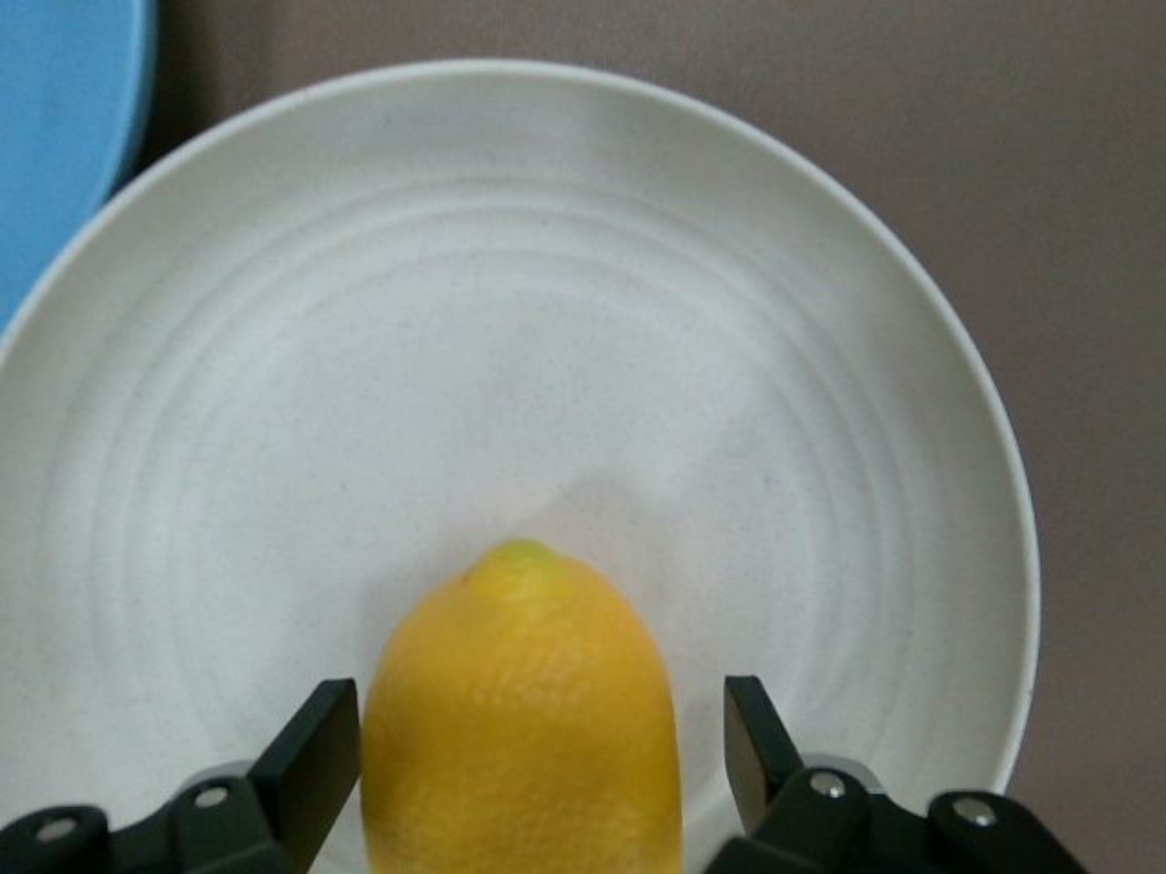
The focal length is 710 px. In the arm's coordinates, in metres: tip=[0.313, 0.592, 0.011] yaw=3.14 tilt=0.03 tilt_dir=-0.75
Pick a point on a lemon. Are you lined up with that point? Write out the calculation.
Lemon: pixel (523, 720)
Spot straight below the gripper: (541, 696)
Offset right in the image: about 0.000 m
Offset up in the image: about 0.015 m (as if seen from straight overhead; perspective puts the point's pixel below the landing spot)
Image right, in the arm's axes = (cos(yaw), sin(yaw)) = (cos(3.14), sin(3.14)) = (-1.000, 0.002)
Image up, in the arm's axes = (-sin(yaw), cos(yaw)) = (-0.002, -1.000)
Move = offset right * image right + offset up * image up = 0.000 * (-1.000, 0.002) + 0.015 * (-0.002, -1.000) = (0.000, -0.015) m
Goal = tip + move = (0.313, 0.592) + (0.000, -0.015) = (0.313, 0.577) m
Length of the move = sqrt(0.000^2 + (-0.015)^2) = 0.015 m
Lined up (within 0.02 m)? 0.015 < 0.02, so yes
